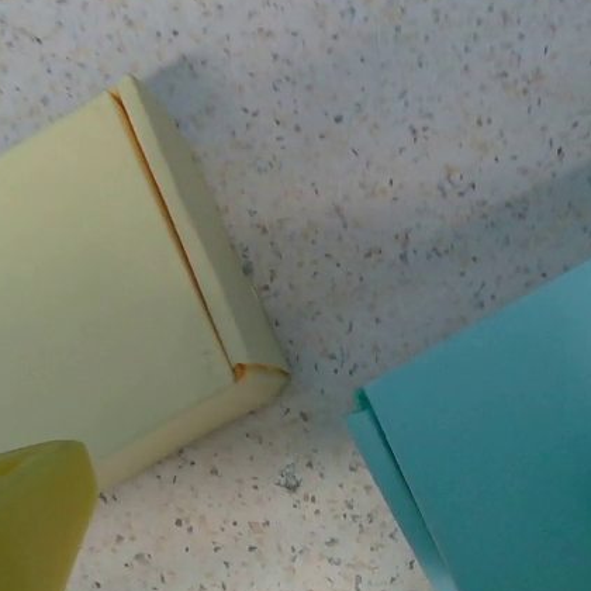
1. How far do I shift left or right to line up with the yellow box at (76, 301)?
left: 79 millimeters
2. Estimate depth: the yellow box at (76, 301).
154 millimeters
